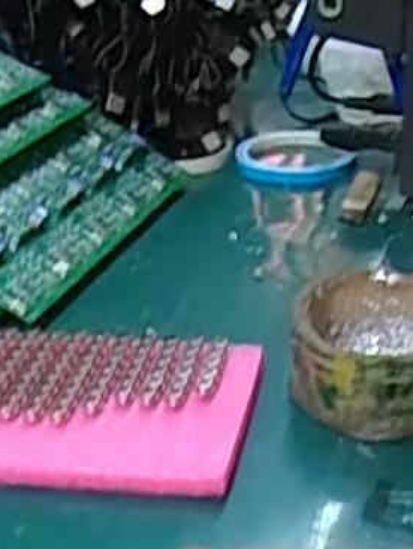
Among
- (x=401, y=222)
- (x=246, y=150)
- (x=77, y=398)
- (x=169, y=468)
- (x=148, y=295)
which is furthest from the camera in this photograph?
(x=246, y=150)

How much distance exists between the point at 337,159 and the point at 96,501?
40.2 cm

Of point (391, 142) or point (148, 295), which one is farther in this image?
point (391, 142)

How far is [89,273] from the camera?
1.881ft

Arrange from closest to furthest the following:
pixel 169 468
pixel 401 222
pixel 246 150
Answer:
pixel 169 468, pixel 401 222, pixel 246 150

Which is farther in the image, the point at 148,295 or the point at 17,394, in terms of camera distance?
the point at 148,295

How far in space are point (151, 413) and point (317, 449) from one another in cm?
7.8

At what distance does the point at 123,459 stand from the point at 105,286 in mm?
187

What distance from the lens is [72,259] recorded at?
569mm

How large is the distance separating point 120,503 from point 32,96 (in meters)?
0.340

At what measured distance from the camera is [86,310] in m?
0.551

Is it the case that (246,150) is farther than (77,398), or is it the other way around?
(246,150)

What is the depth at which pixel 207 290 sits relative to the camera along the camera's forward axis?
1.857ft

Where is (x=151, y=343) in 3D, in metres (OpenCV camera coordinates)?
(-0.027, 0.035, 0.472)

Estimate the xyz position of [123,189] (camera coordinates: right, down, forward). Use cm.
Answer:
(-5.4, -5.5, 64.2)

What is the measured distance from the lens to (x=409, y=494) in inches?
14.95

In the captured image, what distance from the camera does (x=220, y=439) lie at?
0.408 metres

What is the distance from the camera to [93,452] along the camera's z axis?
0.400 meters

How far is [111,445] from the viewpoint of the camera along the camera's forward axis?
405 mm

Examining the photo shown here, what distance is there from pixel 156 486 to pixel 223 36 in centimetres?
41.9

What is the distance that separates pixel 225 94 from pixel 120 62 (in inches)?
3.29

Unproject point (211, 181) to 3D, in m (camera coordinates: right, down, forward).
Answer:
(0.005, -0.067, 0.707)
